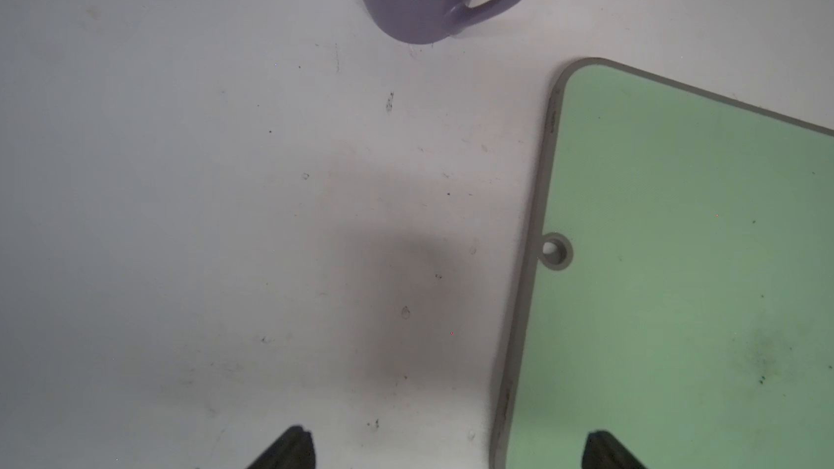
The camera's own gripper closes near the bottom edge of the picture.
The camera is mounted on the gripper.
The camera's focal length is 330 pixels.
the purple mug near 428,1 L-R distance from jaws - left by 1.2cm
approach-axis distance from the jaw tips to the purple mug near 428,1 - 14.0cm
Gripper-view vertical move to the purple mug near 428,1 - up
